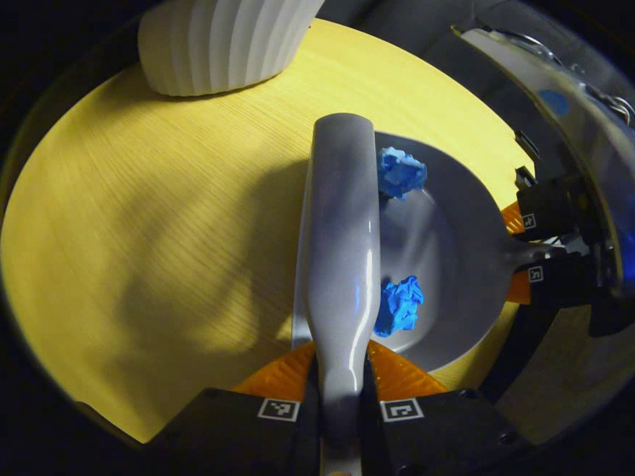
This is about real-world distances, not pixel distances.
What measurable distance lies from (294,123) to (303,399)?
0.25 m

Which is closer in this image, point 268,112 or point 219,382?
point 219,382

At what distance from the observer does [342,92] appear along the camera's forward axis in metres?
0.23

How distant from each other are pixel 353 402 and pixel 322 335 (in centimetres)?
3.9

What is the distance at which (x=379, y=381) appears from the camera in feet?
0.26

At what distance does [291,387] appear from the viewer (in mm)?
78

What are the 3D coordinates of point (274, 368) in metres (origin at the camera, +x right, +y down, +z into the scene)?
(-0.022, 0.070, 0.092)

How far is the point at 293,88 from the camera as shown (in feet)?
0.72

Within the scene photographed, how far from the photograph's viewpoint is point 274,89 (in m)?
0.21

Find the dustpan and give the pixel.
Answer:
(458, 264)

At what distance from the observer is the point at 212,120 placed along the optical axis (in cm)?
18.5

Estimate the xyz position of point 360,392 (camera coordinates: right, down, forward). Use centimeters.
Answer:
(1.6, 7.6, 7.8)

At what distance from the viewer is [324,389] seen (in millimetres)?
79

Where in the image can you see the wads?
(399, 305)

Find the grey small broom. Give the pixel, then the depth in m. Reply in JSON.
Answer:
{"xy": [342, 242], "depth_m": 0.098}

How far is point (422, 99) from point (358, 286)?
352 mm

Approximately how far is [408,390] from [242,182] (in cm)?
19.4

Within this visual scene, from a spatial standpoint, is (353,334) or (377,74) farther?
(377,74)

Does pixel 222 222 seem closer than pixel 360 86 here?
Yes

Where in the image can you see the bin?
(227,40)

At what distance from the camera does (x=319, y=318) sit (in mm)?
90
